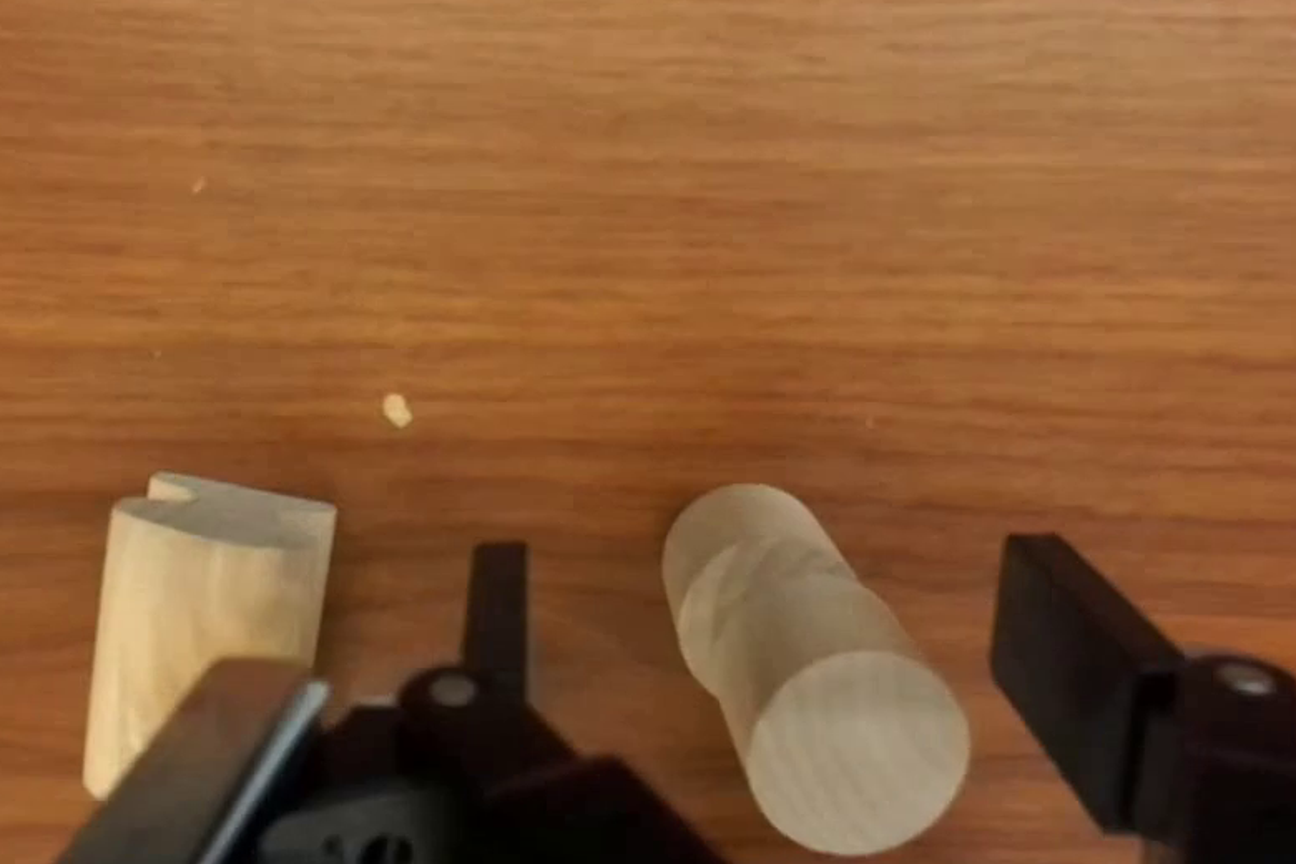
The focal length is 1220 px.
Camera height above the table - 21.1 centimetres.
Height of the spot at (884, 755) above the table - 7.6 centimetres.
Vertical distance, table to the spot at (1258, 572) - 0.0 centimetres.
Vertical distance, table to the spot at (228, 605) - 3.0 centimetres.
